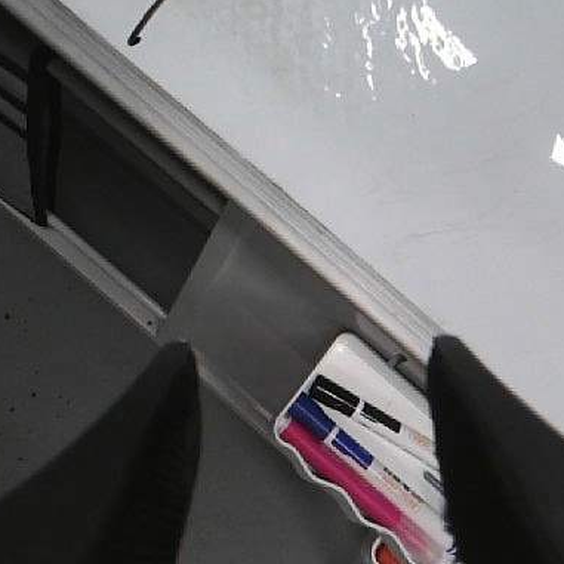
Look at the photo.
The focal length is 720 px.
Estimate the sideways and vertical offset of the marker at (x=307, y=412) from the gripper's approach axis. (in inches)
left 0.1in; down 8.6in
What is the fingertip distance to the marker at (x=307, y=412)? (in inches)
14.1in
